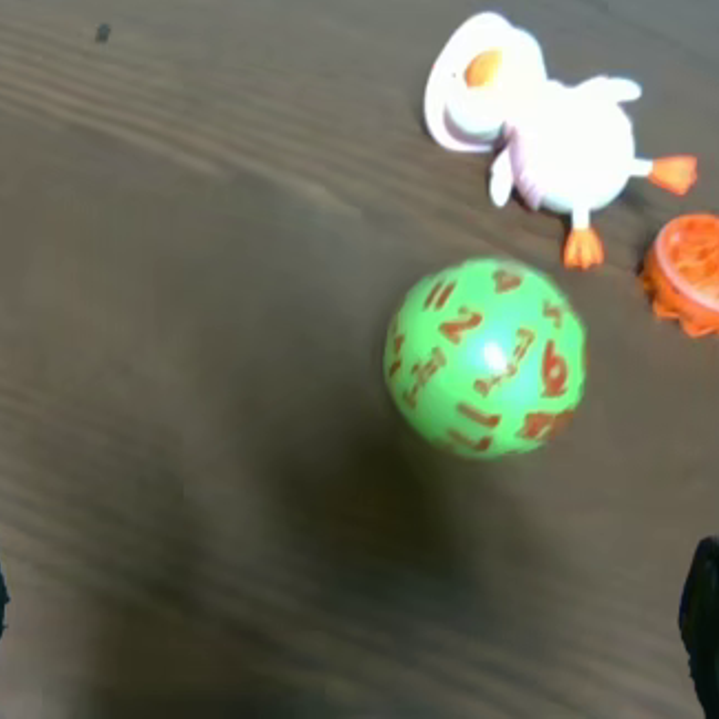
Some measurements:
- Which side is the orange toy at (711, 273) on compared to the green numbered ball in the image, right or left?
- Right
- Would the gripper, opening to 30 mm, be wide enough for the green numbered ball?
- No
